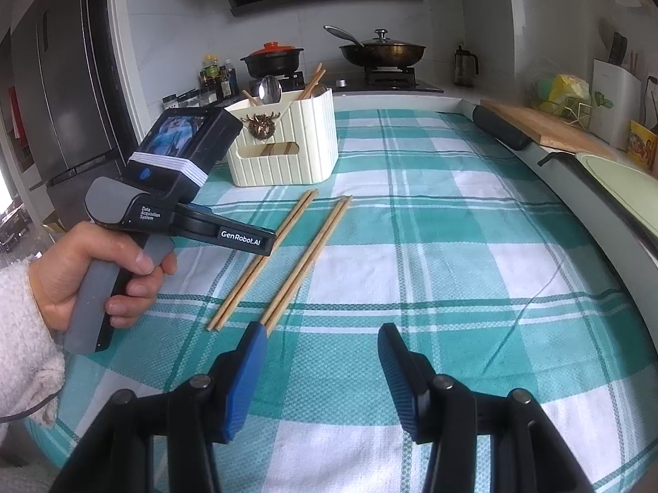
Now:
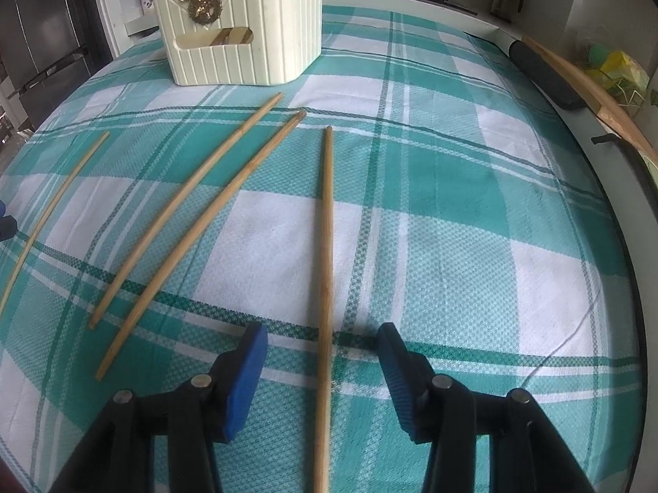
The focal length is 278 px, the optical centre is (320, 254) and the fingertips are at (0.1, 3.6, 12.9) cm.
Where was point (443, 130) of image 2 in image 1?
[433, 194]
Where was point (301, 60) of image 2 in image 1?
[330, 163]
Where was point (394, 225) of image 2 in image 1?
[415, 250]
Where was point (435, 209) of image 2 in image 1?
[437, 238]
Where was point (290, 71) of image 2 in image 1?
[325, 172]
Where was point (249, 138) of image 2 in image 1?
[313, 218]
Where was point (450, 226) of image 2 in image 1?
[447, 244]
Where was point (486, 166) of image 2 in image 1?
[464, 208]
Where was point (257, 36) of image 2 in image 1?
[301, 148]
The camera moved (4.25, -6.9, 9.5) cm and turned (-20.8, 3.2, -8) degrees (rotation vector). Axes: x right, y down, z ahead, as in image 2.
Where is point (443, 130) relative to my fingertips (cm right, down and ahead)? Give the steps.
Same point in image 1: (433, 194)
Lens distortion: too large to triangulate
Depth ≈ 20.5 cm
Right of the camera ≈ 10.5 cm
Down from the camera ≈ -10.7 cm
From the fingertips = (right, down, depth) - fingertips = (10.5, -10.7, 20.5) - (0.1, 3.6, 12.9) = (10.4, -14.3, 7.6) cm
Would the fingertips close on that exact spot? no
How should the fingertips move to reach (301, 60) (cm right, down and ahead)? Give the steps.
Same point in image 1: (330, 163)
Lens distortion: too large to triangulate
Depth ≈ 23.2 cm
Right of the camera ≈ -2.0 cm
Down from the camera ≈ -19.9 cm
From the fingertips = (right, down, depth) - fingertips = (-2.0, -19.9, 23.2) - (0.1, 3.6, 12.9) = (-2.1, -23.5, 10.3) cm
Would the fingertips close on that exact spot? no
